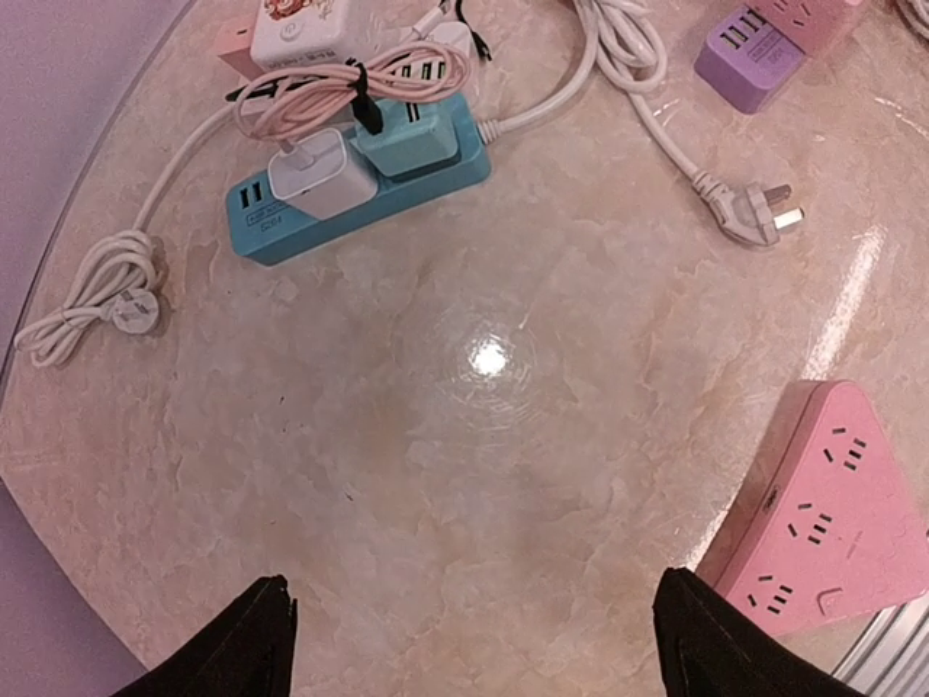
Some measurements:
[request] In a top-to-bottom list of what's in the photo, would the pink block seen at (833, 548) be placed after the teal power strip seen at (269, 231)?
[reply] Yes
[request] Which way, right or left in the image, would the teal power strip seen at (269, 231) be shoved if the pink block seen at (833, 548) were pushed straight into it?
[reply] Left
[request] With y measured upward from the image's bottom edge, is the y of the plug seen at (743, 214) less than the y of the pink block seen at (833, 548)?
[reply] No
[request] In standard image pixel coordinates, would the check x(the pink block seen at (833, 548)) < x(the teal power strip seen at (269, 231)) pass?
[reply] No
